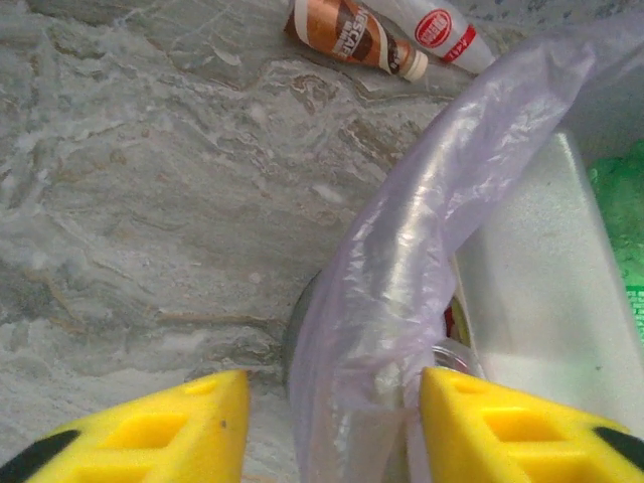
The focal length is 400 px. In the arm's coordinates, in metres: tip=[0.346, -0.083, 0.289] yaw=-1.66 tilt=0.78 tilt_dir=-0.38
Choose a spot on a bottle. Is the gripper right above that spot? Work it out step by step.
Bottle: at (340, 29)
Where the gripper would land: (248, 370)
Offset right in the picture ≈ 0.067 m
Offset up in the picture ≈ 0.329 m
Picture right, in the arm's axes = (cos(yaw), sin(yaw)) = (cos(-1.66), sin(-1.66)) = (-0.089, -0.996)
Picture up, in the arm's axes = (-sin(yaw), cos(yaw)) = (0.996, -0.089)
Move = offset right × picture right + offset up × picture up = 0.067 × (-0.089, -0.996) + 0.329 × (0.996, -0.089) = (0.322, -0.096) m
Goal = tip + move = (0.346, -0.083) + (0.322, -0.096) = (0.668, -0.179) m
Length of the move = √(0.322² + (-0.096)²) = 0.336 m
Lined up (within 0.02 m)? 0.336 ≥ 0.02, so no
